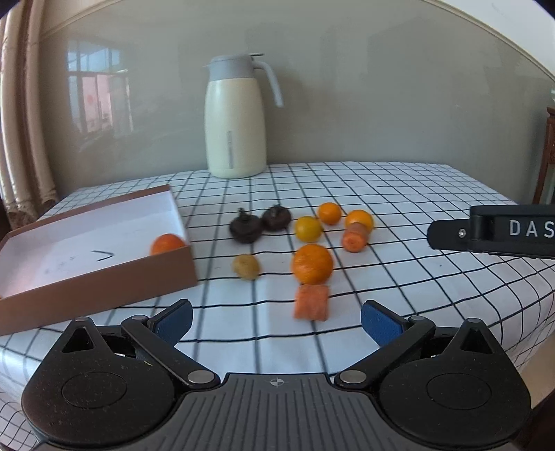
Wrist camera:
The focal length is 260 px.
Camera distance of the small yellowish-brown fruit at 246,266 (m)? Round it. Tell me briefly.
Looks like 0.24 m.

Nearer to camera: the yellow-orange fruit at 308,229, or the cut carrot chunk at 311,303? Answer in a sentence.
I'd say the cut carrot chunk.

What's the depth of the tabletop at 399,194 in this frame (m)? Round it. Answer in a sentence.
That's 0.44 m.

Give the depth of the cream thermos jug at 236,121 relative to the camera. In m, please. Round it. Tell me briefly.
Roughly 0.47 m from the viewpoint.

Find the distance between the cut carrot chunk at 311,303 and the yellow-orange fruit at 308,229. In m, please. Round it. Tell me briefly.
Close to 0.12 m.

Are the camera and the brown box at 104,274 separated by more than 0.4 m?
nope

